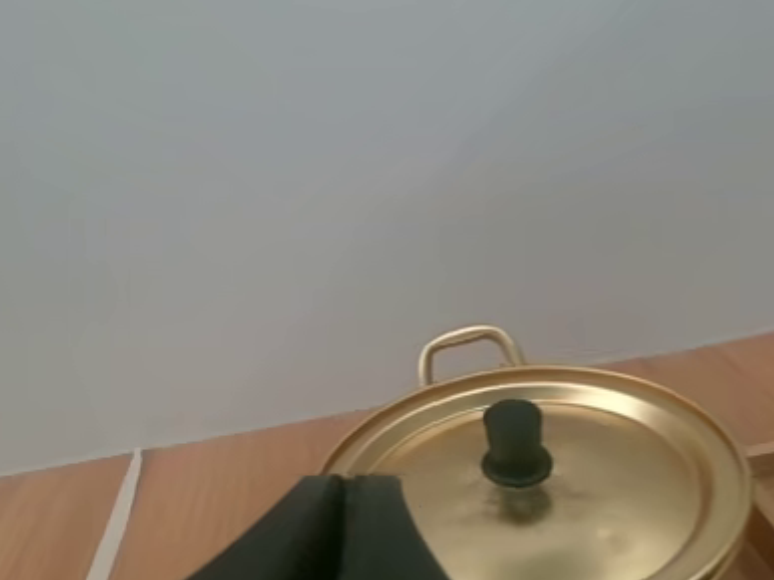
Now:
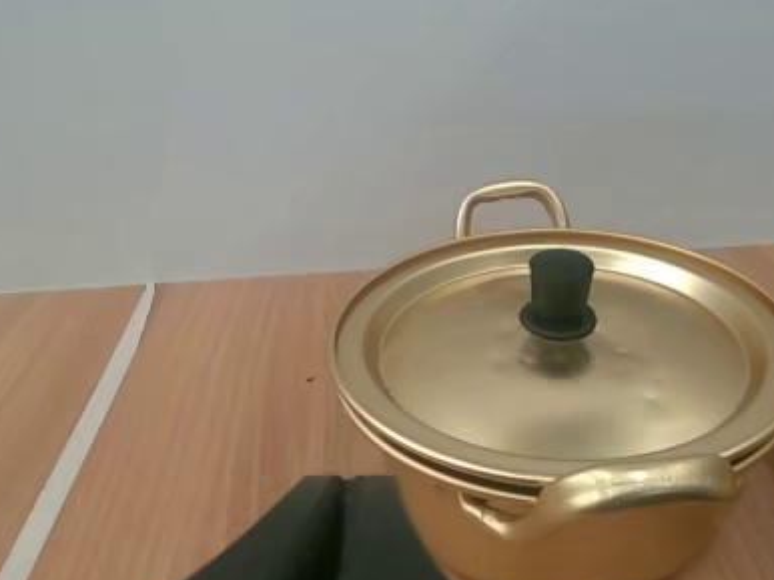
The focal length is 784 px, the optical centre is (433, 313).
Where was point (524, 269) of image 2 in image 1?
[482, 415]
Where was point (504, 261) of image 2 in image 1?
[465, 406]
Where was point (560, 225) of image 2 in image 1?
[514, 363]
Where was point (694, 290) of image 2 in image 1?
[643, 415]
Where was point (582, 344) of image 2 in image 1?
[541, 488]
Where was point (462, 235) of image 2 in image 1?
[424, 384]
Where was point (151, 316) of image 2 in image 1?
[140, 485]
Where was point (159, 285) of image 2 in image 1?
[146, 452]
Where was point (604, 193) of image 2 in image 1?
[559, 315]
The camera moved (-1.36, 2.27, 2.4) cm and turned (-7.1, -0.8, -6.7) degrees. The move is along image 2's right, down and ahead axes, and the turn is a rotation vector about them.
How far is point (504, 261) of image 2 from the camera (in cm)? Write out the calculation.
In image 1: (465, 406)
Lens distortion: small
Without the rotation = (465, 406) rotated by (7.1, 0.8, 6.7) degrees = (470, 312)
Disparity in y = 312 - 261 = 51 px
Pixels from centre = 312 - 313 = -1 px
Depth = (focal length * move down - pixels from centre * move ahead) / disparity = (784 * 2.27 - (-1) * 2.4) / 51 = (1779.68 - (-2.4)) / 51 = 1782.08 / 51 = 34.9 cm
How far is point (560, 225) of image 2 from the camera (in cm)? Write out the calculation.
In image 1: (514, 363)
Lens distortion: small
Without the rotation = (514, 363) rotated by (7.1, 0.8, 6.7) degrees = (524, 276)
Disparity in y = 276 - 225 = 51 px
Pixels from centre = 276 - 313 = -37 px
Depth = (focal length * move down - pixels from centre * move ahead) / disparity = (784 * 2.27 - (-37) * 2.4) / 51 = (1779.68 - (-88.8)) / 51 = 1868.48 / 51 = 36.6 cm
